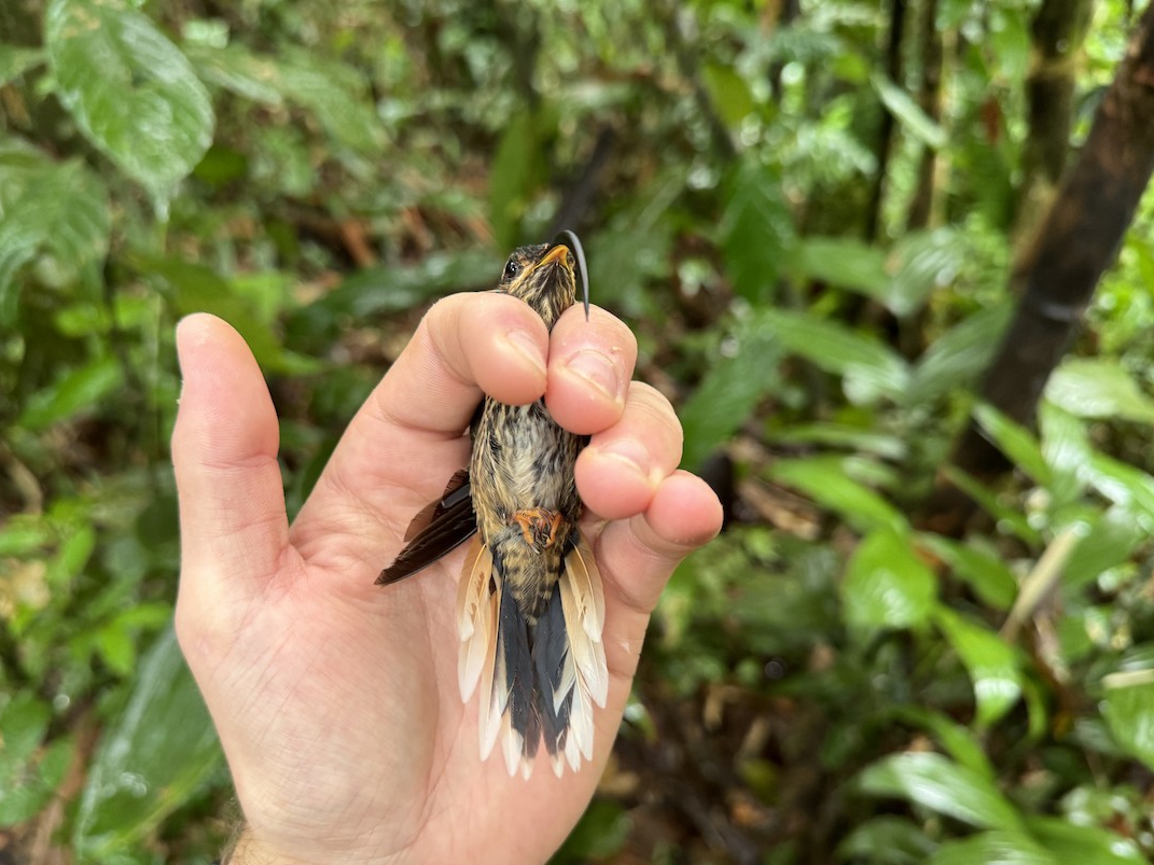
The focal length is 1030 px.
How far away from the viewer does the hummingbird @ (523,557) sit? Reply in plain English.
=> I'd say 0.215 metres.
